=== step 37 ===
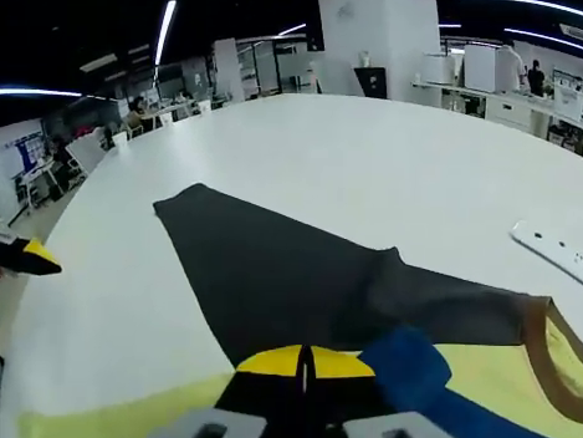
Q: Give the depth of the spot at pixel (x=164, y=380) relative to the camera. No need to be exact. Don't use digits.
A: Thirteen centimetres
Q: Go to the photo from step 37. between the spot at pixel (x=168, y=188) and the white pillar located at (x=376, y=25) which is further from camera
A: The white pillar located at (x=376, y=25)
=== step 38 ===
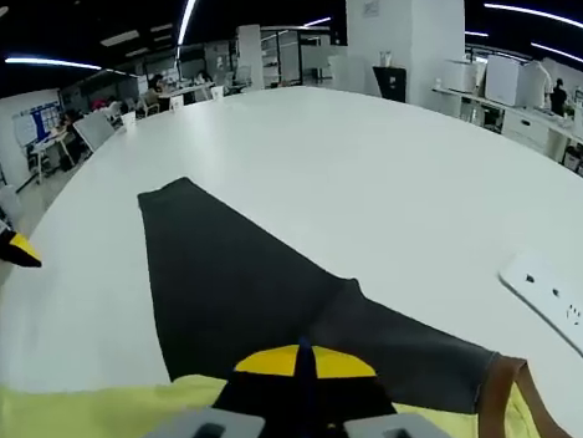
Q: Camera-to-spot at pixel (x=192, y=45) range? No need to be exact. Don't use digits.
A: Four hundred seventy-eight centimetres
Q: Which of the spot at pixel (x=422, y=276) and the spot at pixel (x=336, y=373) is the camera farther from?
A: The spot at pixel (x=422, y=276)
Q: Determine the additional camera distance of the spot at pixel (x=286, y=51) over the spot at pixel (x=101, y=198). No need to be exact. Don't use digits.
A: Four hundred fifty-seven centimetres
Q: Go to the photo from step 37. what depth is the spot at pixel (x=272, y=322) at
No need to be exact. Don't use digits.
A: Seventeen centimetres
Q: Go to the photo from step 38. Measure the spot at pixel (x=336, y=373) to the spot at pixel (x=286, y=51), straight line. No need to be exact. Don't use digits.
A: Six hundred fifteen centimetres
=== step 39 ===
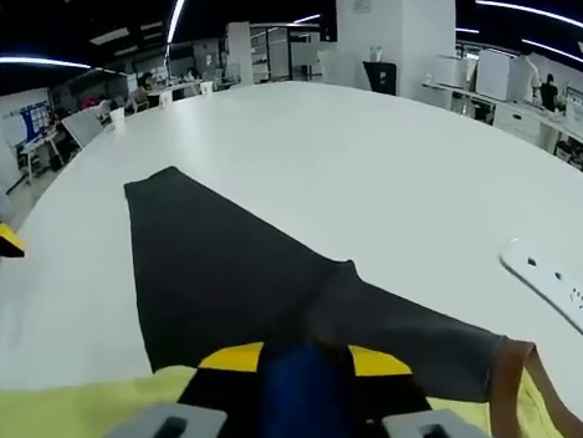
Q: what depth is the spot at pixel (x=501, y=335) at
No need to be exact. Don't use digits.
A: Twelve centimetres
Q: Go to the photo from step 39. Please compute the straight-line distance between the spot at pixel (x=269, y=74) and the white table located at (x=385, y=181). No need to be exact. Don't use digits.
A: Five hundred eighty-three centimetres
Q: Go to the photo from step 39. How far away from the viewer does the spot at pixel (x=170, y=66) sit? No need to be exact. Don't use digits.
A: Four hundred seventy-eight centimetres
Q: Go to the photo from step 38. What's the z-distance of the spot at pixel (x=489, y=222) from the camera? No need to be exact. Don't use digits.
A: Twenty-five centimetres
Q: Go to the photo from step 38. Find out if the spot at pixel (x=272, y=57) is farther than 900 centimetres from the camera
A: No
